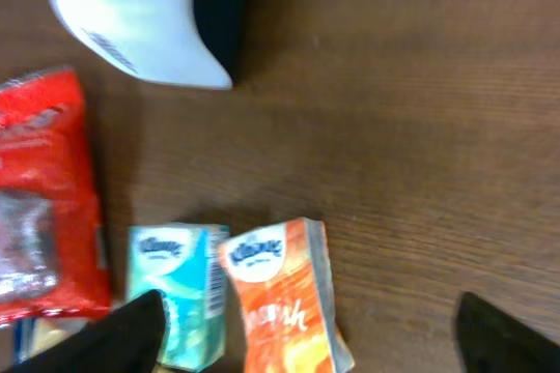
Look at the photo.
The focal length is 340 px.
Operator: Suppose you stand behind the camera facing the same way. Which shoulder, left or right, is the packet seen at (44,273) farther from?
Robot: Right.
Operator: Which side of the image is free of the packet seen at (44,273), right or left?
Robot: Right.
